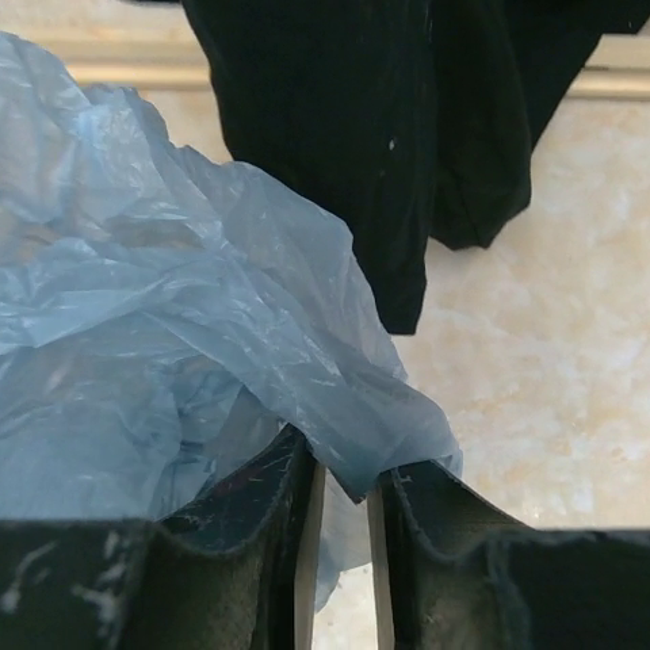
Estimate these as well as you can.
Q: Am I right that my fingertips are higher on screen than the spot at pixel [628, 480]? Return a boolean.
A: True
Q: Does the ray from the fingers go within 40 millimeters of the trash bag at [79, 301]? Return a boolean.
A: False
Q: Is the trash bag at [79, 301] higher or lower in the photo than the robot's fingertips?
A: Higher
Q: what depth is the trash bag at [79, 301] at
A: About 155 millimeters
